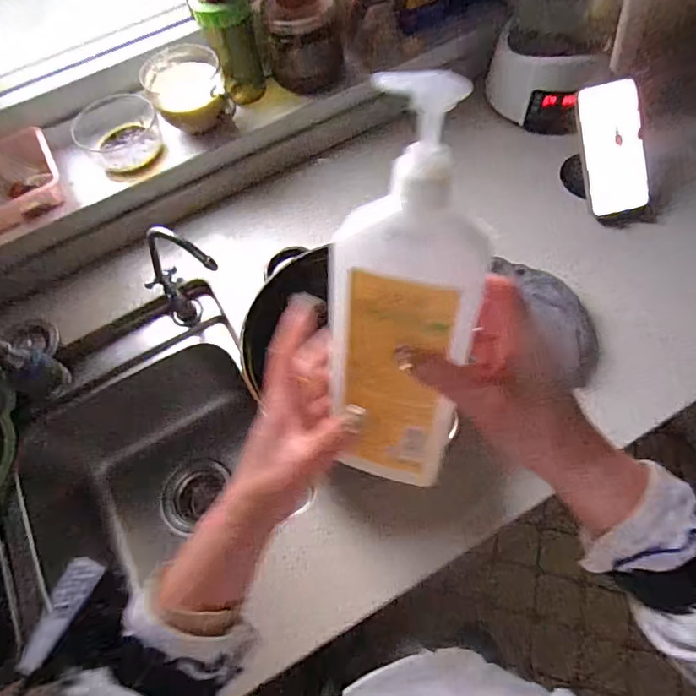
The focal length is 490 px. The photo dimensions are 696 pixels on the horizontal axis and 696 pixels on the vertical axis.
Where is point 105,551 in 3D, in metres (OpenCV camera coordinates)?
(-0.344, 0.288, 0.699)

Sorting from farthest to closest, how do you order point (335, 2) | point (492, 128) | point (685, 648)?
1. point (492, 128)
2. point (335, 2)
3. point (685, 648)

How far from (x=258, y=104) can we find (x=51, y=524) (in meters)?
0.66

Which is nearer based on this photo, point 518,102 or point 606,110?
point 606,110

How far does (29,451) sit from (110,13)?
2.379 feet

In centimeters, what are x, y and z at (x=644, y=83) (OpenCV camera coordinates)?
(37.4, -33.4, 62.1)

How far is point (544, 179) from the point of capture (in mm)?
729

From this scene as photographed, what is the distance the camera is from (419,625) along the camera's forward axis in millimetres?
518

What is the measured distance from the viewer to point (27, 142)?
0.74 metres

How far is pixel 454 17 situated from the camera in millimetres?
735

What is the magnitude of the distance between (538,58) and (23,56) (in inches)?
29.60

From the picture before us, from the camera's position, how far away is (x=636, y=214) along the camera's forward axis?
0.67 metres

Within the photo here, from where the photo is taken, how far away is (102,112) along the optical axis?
0.66 m

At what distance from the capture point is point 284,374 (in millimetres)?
339

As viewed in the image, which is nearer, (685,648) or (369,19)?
(685,648)

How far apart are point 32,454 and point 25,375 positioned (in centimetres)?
23.6

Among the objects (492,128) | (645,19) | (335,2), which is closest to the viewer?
(645,19)

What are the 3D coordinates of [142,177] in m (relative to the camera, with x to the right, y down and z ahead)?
(-0.294, -0.244, 0.705)

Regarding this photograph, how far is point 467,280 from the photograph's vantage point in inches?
10.40

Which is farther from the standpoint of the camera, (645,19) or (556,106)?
(556,106)

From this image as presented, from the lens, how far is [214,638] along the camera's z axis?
30.5cm

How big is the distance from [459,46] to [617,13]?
226mm

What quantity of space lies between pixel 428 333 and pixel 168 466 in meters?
0.62
